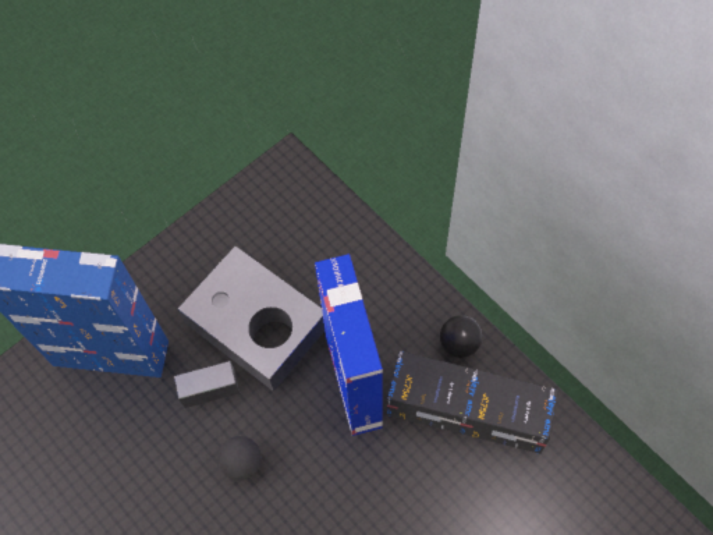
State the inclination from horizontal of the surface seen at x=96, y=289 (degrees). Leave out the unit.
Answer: 0
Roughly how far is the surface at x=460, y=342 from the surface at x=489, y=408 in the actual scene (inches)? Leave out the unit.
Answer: 3.1
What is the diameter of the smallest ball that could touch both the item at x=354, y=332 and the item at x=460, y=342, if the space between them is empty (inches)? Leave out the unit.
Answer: 3.1
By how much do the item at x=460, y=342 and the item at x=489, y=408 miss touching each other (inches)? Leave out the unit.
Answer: 0.8
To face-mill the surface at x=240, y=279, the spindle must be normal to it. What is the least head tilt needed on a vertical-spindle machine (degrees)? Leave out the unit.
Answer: 0
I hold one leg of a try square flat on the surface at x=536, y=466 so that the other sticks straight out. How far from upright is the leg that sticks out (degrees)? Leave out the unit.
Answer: 0
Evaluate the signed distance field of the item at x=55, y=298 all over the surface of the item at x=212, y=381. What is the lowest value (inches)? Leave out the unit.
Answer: 0.9
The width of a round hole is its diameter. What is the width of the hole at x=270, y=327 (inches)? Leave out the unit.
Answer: 1.8
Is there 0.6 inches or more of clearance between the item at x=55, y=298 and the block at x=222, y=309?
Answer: Yes.
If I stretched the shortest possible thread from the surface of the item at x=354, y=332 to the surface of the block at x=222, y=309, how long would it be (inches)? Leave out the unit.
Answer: 0.2
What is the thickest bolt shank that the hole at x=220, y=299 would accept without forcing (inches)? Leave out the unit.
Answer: 0.7
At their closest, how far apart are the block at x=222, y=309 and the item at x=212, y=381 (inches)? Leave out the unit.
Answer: 0.3
